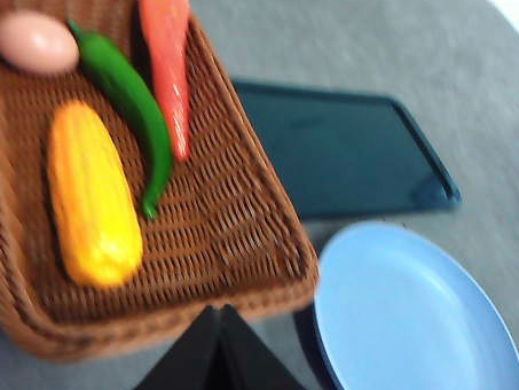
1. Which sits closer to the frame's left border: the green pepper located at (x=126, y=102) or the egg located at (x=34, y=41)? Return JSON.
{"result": "the egg"}
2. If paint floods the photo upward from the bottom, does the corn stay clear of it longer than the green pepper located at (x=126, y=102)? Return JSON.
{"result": "no"}
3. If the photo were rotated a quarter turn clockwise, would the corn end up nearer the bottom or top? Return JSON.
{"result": "top"}
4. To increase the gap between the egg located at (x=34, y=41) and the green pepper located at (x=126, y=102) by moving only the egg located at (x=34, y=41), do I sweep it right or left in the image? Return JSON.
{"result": "left"}
